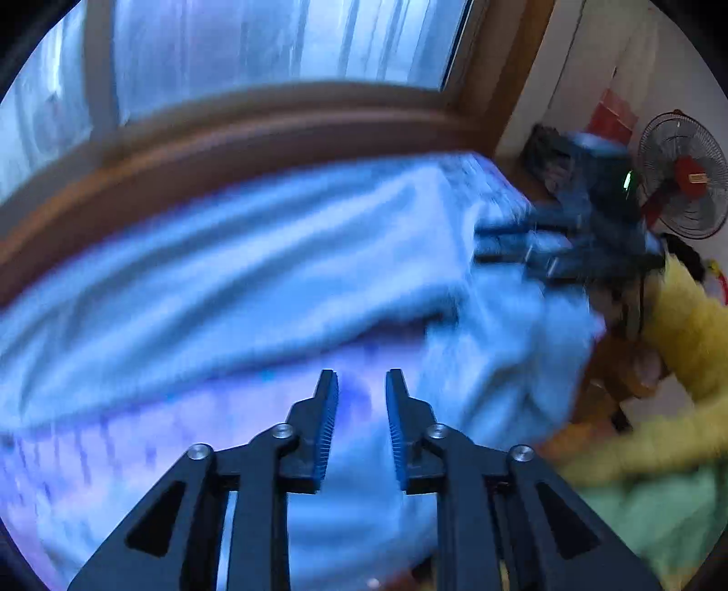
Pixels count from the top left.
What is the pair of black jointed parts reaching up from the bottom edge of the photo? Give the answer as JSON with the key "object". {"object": "gripper jaws"}
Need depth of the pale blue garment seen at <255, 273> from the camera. 26.8 centimetres.
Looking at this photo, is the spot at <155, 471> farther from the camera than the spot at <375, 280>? No.
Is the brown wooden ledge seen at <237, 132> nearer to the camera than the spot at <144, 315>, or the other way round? The spot at <144, 315>.
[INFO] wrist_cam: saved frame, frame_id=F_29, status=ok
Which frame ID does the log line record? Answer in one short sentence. The log line records the frame ID F_29.
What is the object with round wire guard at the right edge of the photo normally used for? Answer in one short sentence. It is normally used to blow air around and keep people cool.
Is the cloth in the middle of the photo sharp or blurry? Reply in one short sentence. The cloth looks blurry.
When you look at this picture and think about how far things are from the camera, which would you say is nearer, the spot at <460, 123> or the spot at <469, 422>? The spot at <469, 422>.
